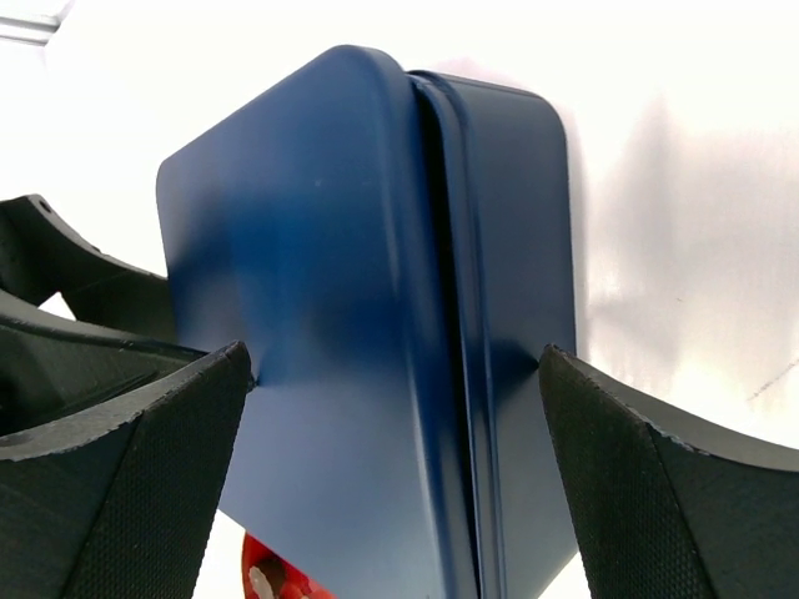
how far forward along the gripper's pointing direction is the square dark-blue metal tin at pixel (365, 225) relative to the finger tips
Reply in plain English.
In the gripper's forward direction, the gap from the tips to the square dark-blue metal tin at pixel (365, 225) measures 0.6in.
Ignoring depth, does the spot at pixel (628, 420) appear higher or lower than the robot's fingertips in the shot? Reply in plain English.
In the shot, the spot at pixel (628, 420) appears lower than the robot's fingertips.
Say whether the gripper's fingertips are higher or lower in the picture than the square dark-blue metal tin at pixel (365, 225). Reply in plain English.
In the picture, the gripper's fingertips appear lower than the square dark-blue metal tin at pixel (365, 225).
